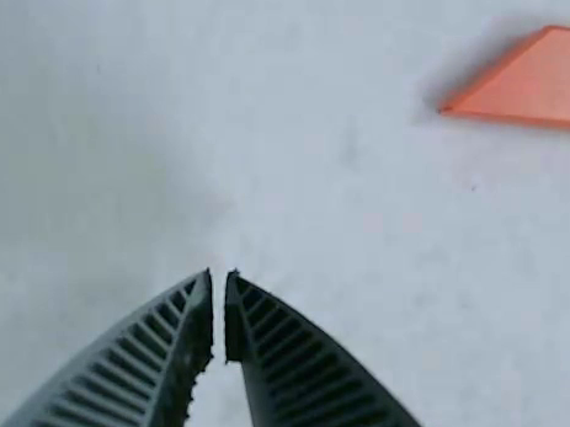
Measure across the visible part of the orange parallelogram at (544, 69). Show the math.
Real size ~ 2.4 cm
Edges: (538, 124), (549, 27)
Size in the image = sqrt((549 - 538)**2 + (124 - 27)**2) = 98 px
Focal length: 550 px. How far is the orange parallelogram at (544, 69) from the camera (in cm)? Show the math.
Distance = focal length * real size / size in the image = 550 * 2.4 / 98 = 13.5 cm
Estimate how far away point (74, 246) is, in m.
0.142
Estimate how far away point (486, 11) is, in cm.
14.5
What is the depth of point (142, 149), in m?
0.142
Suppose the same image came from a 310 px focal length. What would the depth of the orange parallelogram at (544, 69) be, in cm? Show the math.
Distance = focal length * real size / size in the image = 310 * 2.4 / 98 = 7.6 cm
